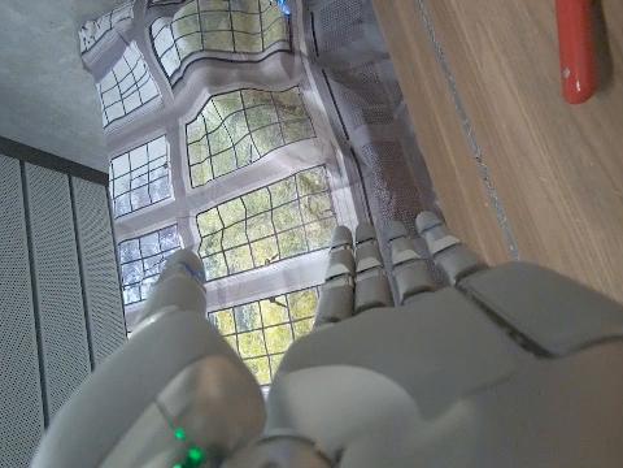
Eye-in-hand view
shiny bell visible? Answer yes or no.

No.

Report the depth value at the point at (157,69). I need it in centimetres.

79.4

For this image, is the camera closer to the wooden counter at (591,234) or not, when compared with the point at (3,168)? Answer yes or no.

Yes.

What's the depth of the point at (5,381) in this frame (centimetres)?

106.6

